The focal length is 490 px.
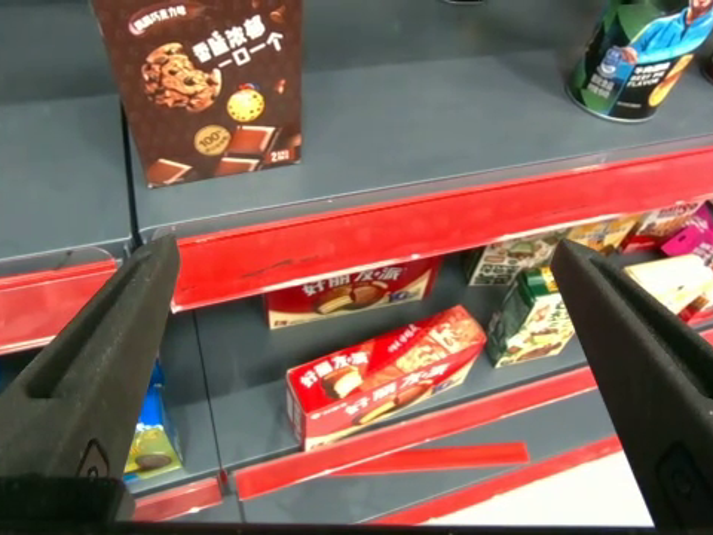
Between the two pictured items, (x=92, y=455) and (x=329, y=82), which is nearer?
(x=92, y=455)

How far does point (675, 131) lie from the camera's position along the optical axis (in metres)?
0.36

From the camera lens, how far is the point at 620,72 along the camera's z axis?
0.34m

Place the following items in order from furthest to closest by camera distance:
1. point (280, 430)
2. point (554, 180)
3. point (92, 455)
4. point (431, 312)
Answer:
1. point (431, 312)
2. point (280, 430)
3. point (554, 180)
4. point (92, 455)

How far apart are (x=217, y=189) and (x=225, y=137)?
0.03m

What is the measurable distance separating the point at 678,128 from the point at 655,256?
0.56 metres

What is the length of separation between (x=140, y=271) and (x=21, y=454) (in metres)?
0.05

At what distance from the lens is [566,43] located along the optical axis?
438mm

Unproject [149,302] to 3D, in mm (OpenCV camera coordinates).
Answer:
(-43, 7, 100)

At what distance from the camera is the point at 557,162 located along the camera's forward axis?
0.34 metres

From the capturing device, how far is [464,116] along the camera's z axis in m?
0.36

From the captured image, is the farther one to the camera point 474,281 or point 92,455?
point 474,281

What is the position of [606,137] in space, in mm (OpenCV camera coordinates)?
(179, -93, 355)

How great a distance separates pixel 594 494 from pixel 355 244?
0.96 m

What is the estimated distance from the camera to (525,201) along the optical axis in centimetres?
33.5

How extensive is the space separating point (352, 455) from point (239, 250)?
1.456 ft

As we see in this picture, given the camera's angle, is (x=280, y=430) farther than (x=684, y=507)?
Yes

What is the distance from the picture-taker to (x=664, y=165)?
36.2cm

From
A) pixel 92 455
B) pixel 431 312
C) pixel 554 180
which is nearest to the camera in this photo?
pixel 92 455

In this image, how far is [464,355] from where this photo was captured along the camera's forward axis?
0.65m

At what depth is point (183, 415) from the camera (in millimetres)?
618

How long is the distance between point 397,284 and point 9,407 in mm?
671

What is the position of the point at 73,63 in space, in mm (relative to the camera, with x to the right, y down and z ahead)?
(-209, -151, 349)
